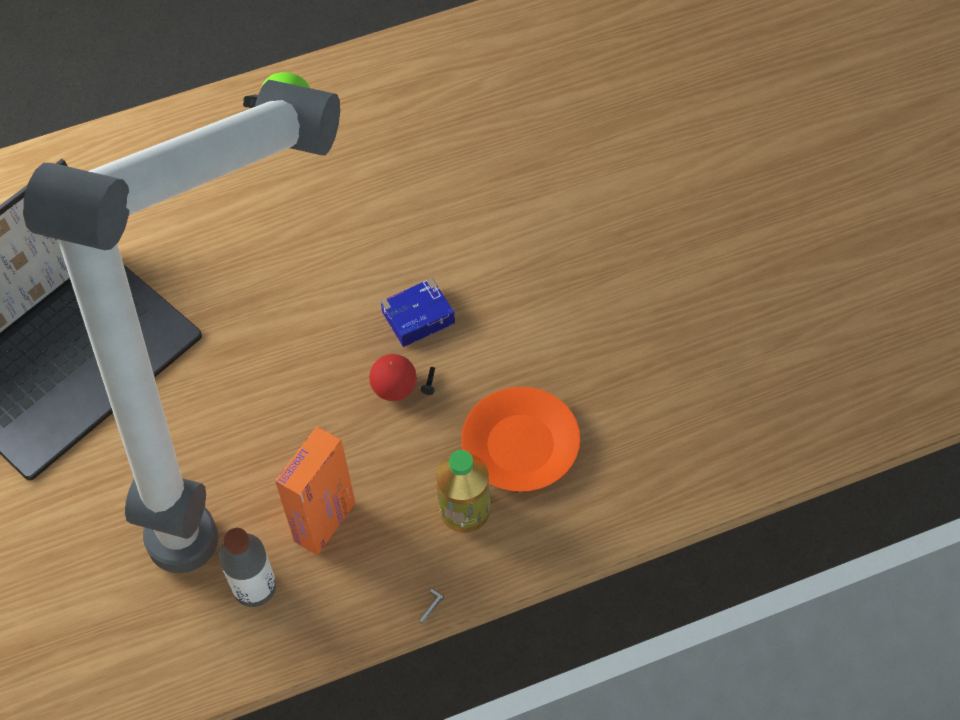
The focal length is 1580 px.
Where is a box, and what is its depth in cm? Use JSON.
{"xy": [417, 312], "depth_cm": 223.5}
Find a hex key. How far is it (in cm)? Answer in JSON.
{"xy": [432, 605], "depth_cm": 203.1}
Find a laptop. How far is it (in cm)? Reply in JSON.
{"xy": [59, 347], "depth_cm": 224.3}
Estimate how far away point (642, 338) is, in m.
2.238
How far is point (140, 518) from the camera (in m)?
1.972
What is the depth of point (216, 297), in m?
2.295
